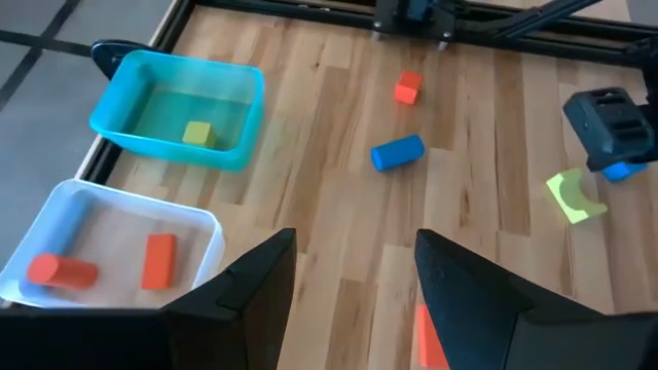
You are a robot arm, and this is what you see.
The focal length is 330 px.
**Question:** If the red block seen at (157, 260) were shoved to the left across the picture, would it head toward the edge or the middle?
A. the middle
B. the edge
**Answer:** B.

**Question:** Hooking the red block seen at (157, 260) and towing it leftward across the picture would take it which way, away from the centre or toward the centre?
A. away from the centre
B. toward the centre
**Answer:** A.

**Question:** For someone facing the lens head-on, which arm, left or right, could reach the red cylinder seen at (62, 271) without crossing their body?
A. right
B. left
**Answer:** A.

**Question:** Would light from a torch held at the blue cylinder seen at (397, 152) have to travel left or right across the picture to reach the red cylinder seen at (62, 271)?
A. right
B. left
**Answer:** B.

